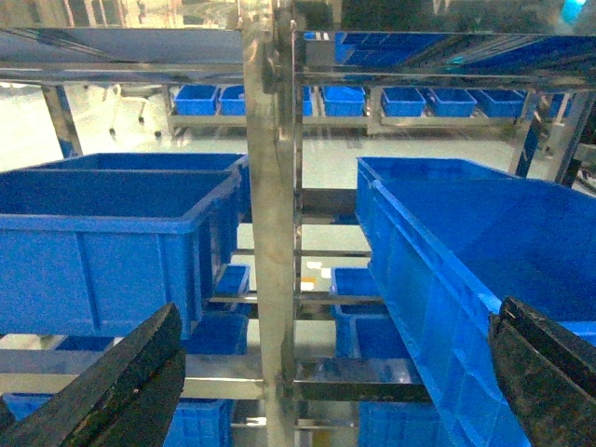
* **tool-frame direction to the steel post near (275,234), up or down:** down
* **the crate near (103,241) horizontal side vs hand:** left
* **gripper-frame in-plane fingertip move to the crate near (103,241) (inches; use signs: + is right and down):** (-9.8, 6.7)
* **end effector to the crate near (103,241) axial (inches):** 12.1
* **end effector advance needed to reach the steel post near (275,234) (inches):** 8.7
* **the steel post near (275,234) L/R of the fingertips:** left
